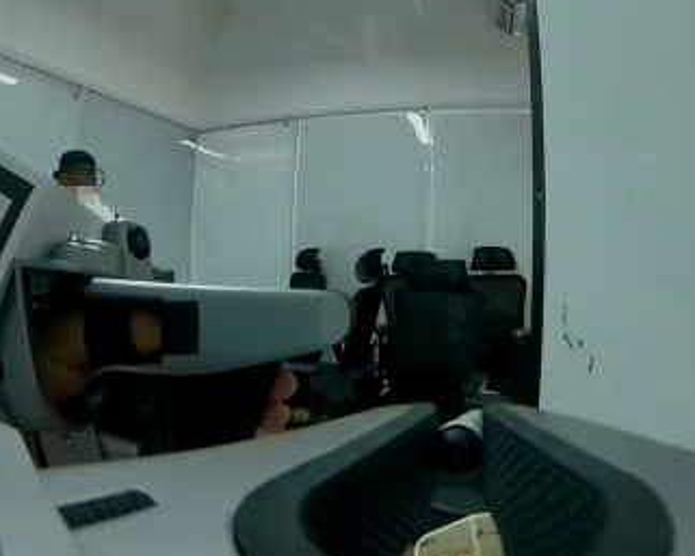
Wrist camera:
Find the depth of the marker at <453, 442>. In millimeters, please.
102

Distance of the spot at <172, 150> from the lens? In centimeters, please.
287.7

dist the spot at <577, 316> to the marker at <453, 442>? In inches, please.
4.6

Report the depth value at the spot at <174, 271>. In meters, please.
3.058

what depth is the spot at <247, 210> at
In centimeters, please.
290.1

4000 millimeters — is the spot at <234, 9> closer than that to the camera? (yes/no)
yes

